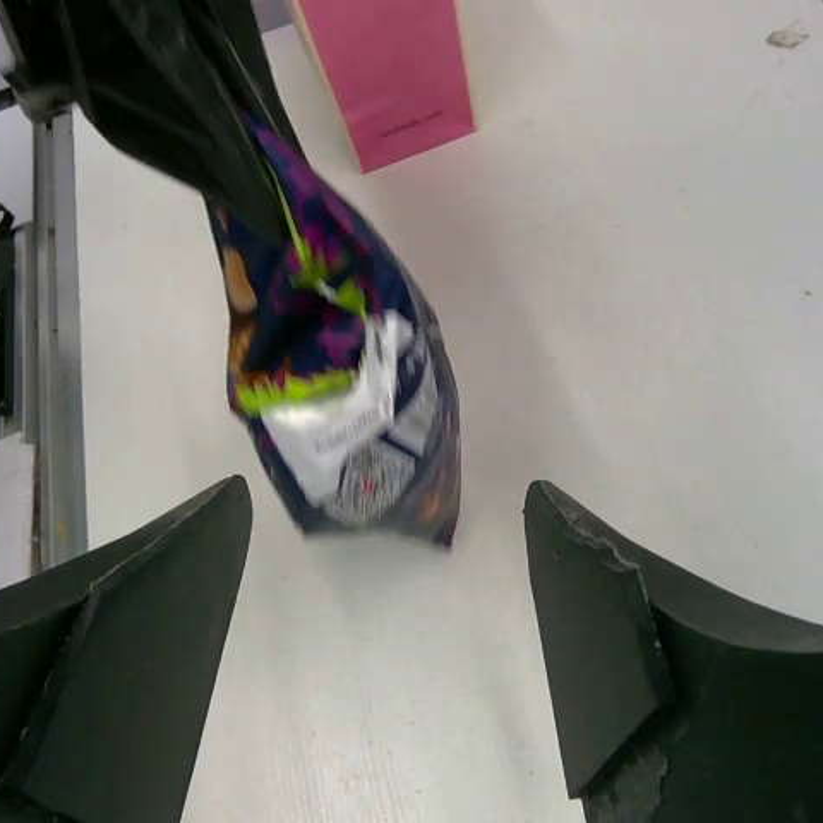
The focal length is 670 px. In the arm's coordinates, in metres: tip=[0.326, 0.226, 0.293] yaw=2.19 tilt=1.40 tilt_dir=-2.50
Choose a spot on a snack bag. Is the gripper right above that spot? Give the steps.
Snack bag: pixel (340, 372)
Where the gripper would land: (473, 681)
Error right in the image: about -0.024 m
Error up in the image: about 0.061 m
Image right, in the arm's axes = (cos(yaw), sin(yaw)) = (cos(2.19), sin(2.19)) = (-0.580, 0.814)
Image up, in the arm's axes = (-sin(yaw), cos(yaw)) = (-0.814, -0.580)
Move = error right * image right + error up * image up = -0.024 * (-0.580, 0.814) + 0.061 * (-0.814, -0.580) = (-0.036, -0.055) m
New position = tip + move = (0.326, 0.226) + (-0.036, -0.055) = (0.290, 0.171) m
Distance to move = sqrt((-0.036)^2 + (-0.055)^2) = 0.066 m
Lined up (within 0.02 m)? 0.066 >= 0.02, so no
